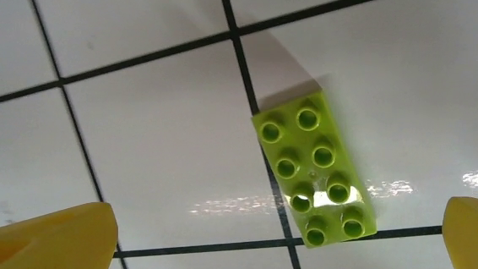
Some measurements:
The small yellow-green brick at 312,176 sideways from the fingers: how far? Use cm. Use signs: + is left.
=> -1.6
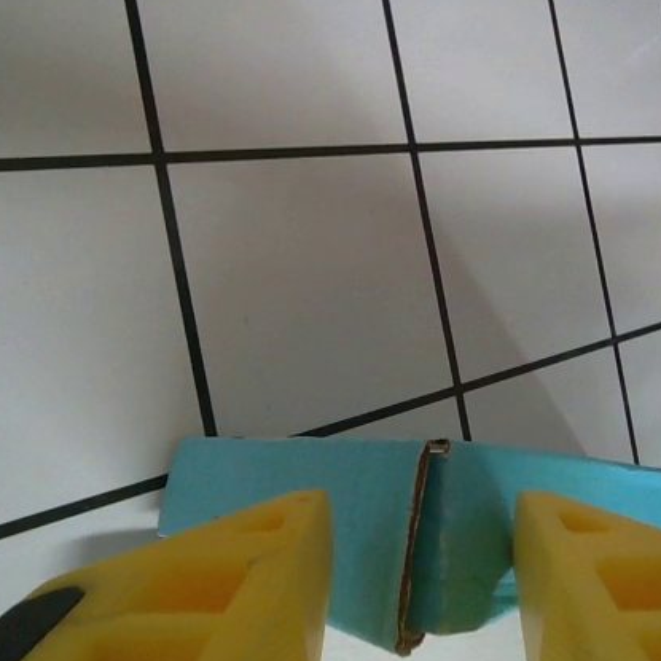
The paper box at 462,516 sideways from the fingers: how far? Use cm. Count left as positive.
=> -0.6
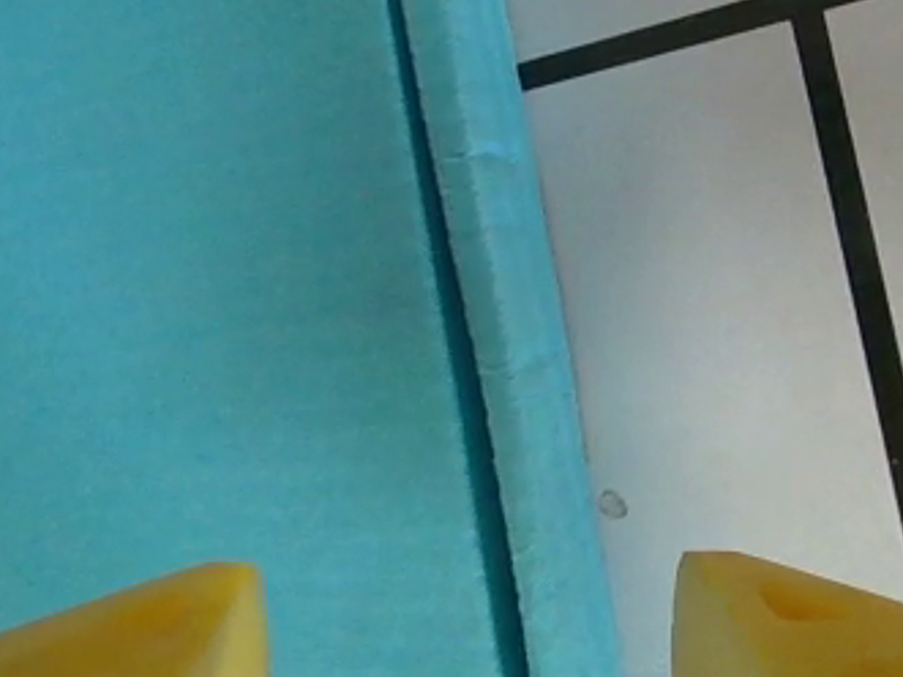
The box at 34,287 sideways from the fingers: how far? Use cm. Count left as positive.
=> 5.8
